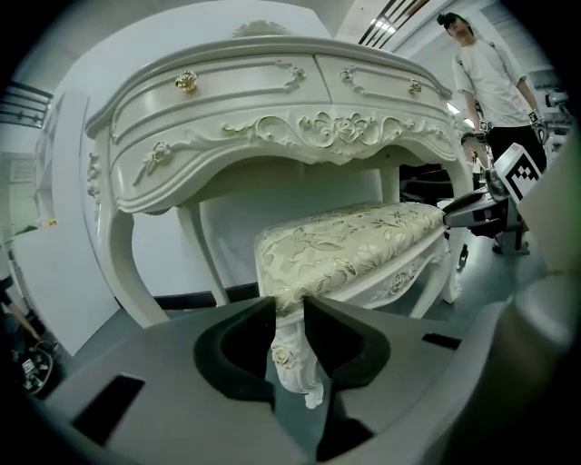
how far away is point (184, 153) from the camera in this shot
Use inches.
Roughly 5.3 in
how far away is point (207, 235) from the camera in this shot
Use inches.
Roughly 22.8 in
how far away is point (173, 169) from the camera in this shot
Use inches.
Roughly 5.3 in
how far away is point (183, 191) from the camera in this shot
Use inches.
Roughly 6.1 in
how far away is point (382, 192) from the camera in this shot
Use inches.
Roughly 24.4 in
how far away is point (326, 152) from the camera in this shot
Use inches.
Roughly 6.8 in
